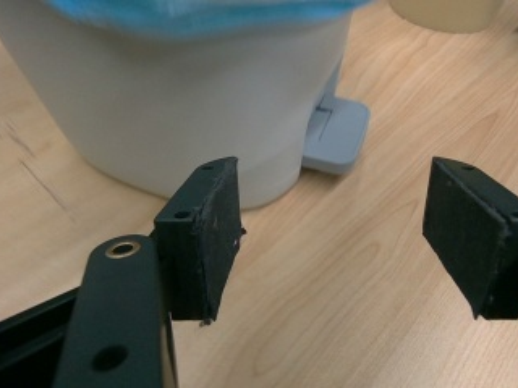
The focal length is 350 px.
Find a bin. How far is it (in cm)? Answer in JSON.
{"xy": [183, 89], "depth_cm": 15.4}
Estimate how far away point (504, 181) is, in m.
0.267
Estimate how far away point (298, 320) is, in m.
0.191
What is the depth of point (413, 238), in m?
0.230
